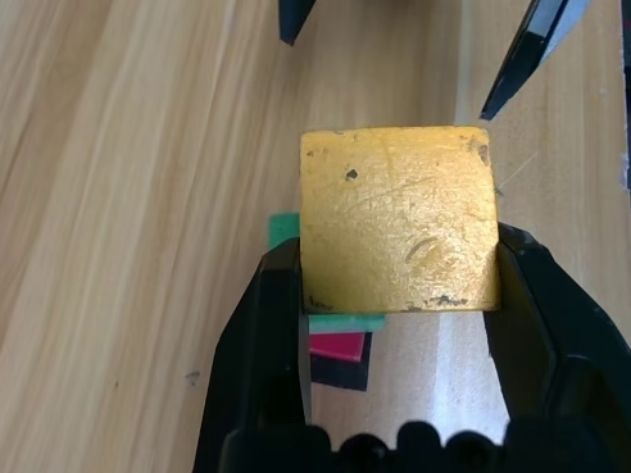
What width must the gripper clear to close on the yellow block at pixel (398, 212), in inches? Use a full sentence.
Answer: The breadth of the yellow block at pixel (398, 212) is about 1.5 in.
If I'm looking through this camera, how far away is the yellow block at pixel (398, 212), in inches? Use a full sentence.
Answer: In this image, the depth of the yellow block at pixel (398, 212) is roughly 4.0 in.
